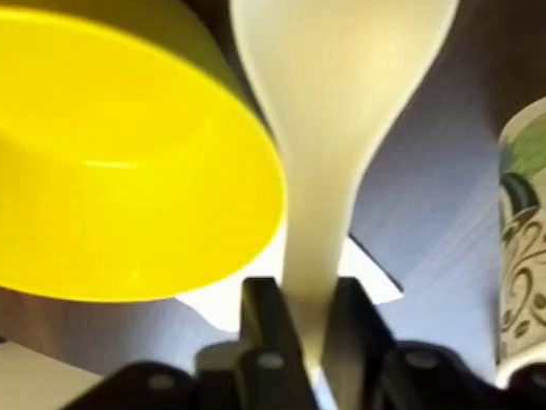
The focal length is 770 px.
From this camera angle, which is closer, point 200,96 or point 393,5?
point 393,5

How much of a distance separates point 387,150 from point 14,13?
0.661 feet

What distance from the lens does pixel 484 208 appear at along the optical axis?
1.326ft

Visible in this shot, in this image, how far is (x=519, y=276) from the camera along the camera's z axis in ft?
0.976

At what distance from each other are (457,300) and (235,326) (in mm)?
143

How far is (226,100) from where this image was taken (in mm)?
240

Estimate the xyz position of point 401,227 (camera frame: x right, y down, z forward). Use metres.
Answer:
(0.067, 0.012, 0.421)

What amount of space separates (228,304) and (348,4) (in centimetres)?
37.9

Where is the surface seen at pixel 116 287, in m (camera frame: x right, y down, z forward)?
(-0.073, 0.039, 0.354)

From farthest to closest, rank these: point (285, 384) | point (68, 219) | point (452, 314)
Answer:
point (452, 314), point (68, 219), point (285, 384)

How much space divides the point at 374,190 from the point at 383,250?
0.191 ft

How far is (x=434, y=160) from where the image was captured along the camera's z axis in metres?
0.374

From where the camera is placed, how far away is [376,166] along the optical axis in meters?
0.379

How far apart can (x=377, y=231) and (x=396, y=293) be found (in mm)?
68

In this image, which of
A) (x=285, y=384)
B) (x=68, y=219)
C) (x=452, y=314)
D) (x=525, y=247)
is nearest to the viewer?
(x=285, y=384)

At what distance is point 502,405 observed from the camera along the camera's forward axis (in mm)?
126

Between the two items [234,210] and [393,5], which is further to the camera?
[234,210]

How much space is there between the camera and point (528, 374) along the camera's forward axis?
0.419ft

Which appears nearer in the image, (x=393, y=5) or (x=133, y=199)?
(x=393, y=5)

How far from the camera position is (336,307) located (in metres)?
0.160

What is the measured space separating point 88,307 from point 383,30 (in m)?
0.423

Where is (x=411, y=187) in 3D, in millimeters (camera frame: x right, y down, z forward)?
(66, -8, 390)

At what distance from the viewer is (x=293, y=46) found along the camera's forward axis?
0.134 m
